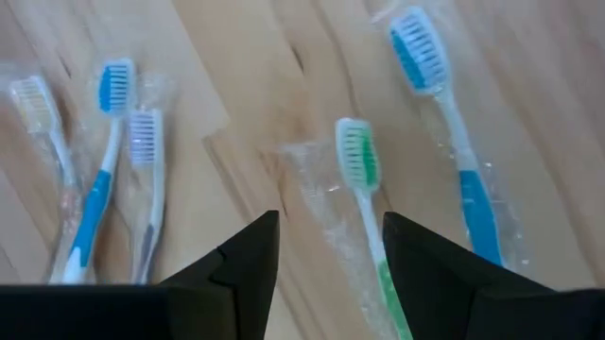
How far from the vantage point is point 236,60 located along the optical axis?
0.147m

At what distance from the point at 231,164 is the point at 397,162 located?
3.23 inches

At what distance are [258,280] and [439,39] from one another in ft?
0.336

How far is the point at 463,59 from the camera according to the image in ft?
0.390

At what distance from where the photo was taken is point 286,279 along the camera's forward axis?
0.529 feet

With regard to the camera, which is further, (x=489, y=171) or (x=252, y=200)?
(x=252, y=200)

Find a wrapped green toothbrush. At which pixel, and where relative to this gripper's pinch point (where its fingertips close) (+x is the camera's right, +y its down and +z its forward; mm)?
[359,179], offset (14, -15, 23)

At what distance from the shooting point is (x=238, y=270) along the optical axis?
6.5 centimetres

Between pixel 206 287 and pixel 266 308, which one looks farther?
pixel 266 308

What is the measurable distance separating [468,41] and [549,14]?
26 mm

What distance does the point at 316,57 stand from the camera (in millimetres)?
135

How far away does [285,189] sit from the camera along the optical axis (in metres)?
0.152

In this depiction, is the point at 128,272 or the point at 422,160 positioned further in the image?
the point at 128,272

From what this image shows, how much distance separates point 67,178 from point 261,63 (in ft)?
0.474

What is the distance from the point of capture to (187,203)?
0.560 feet

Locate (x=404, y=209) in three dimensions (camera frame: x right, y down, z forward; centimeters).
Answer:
(4.5, 1.7, 13.6)

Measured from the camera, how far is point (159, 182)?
0.545 ft

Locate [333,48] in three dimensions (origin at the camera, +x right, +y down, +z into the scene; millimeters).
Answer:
(13, -53, 133)
